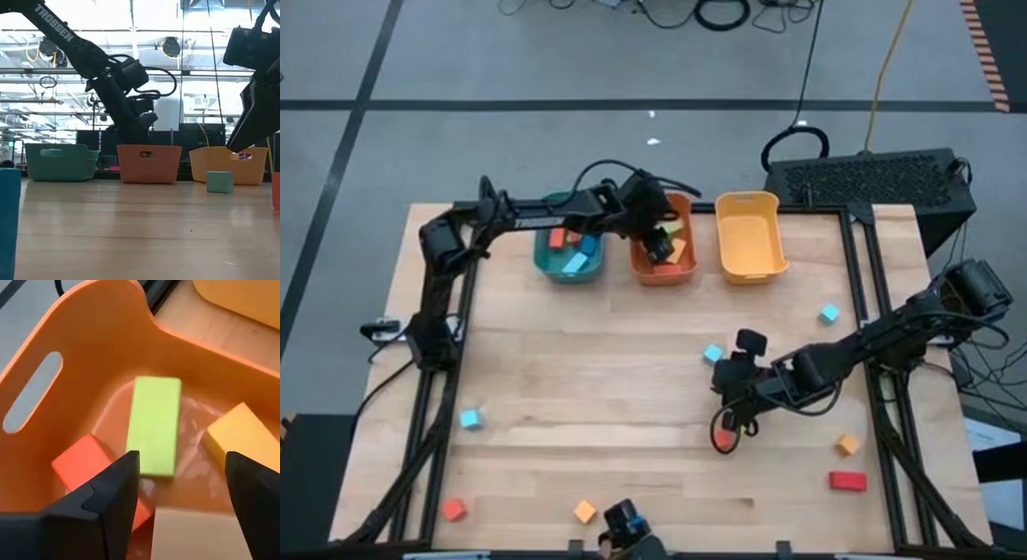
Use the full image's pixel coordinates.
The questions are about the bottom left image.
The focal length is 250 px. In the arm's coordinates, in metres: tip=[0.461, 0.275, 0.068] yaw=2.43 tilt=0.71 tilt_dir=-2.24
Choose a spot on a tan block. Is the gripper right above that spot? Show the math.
Tan block: pixel (185, 533)
Going straight down, the gripper lands at: (179, 484)
Gap right in the picture ≈ 0.002 m
Gap up in the picture ≈ -0.029 m
Picture right, in the arm's axes = (cos(yaw), sin(yaw)) = (cos(2.43), sin(2.43)) = (-0.757, 0.653)
Picture up, in the arm's axes = (-sin(yaw), cos(yaw)) = (-0.653, -0.757)
Move = gap right × picture right + gap up × picture up = 0.002 × (-0.757, 0.653) + (-0.029) × (-0.653, -0.757) = (0.017, 0.023) m
New position = tip + move = (0.461, 0.275) + (0.017, 0.023) = (0.478, 0.298) m
Distance to move = √(0.017² + 0.023²) = 0.029 m
Lined up (within 0.02 m)? 0.029 ≥ 0.02, so no
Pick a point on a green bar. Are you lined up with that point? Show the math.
Green bar: pixel (154, 425)
Going straight down, the gripper lands at: (179, 484)
Gap right in the picture ≈ -0.014 m
Gap up in the picture ≈ 0.030 m
Picture right, in the arm's axes = (cos(yaw), sin(yaw)) = (cos(2.43), sin(2.43)) = (-0.757, 0.653)
Picture up, in the arm's axes = (-sin(yaw), cos(yaw)) = (-0.653, -0.757)
Move = gap right × picture right + gap up × picture up = -0.014 × (-0.757, 0.653) + 0.030 × (-0.653, -0.757) = (-0.009, -0.032) m
New position = tip + move = (0.461, 0.275) + (-0.009, -0.032) = (0.452, 0.243) m
Distance to move = √((-0.009)² + (-0.032)²) = 0.033 m
Lined up (within 0.02 m)? 0.033 ≥ 0.02, so no
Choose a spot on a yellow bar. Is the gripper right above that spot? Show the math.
Yellow bar: pixel (255, 443)
Going straight down, the gripper lands at: (179, 484)
Gap right in the picture ≈ 0.043 m
Gap up in the picture ≈ 0.019 m
Picture right, in the arm's axes = (cos(yaw), sin(yaw)) = (cos(2.43), sin(2.43)) = (-0.757, 0.653)
Picture up, in the arm's axes = (-sin(yaw), cos(yaw)) = (-0.653, -0.757)
Move = gap right × picture right + gap up × picture up = 0.043 × (-0.757, 0.653) + 0.019 × (-0.653, -0.757) = (-0.045, 0.014) m
New position = tip + move = (0.461, 0.275) + (-0.045, 0.014) = (0.416, 0.289) m
Distance to move = √((-0.045)² + 0.014²) = 0.047 m
Lined up (within 0.02 m)? 0.047 ≥ 0.02, so no
